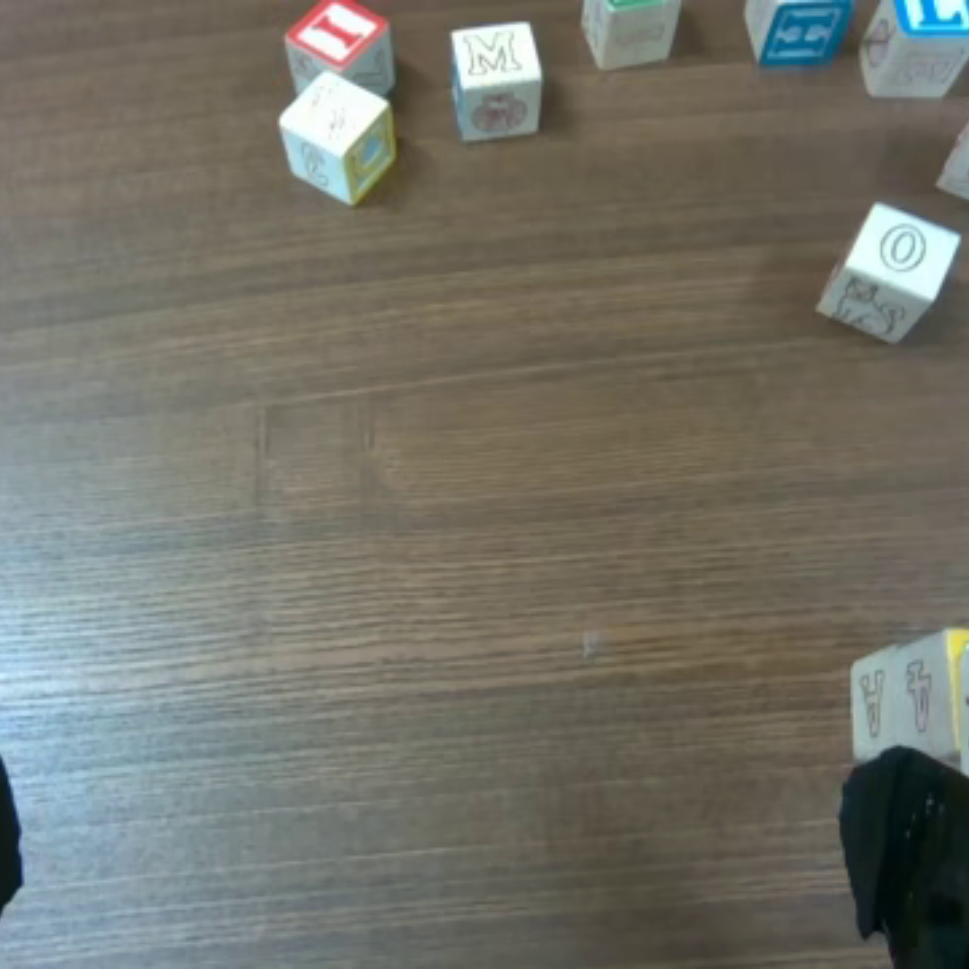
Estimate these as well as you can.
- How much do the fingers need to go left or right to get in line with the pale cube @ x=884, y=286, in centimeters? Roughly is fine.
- right 14 cm
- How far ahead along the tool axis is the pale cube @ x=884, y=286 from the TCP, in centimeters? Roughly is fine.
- ~22 cm
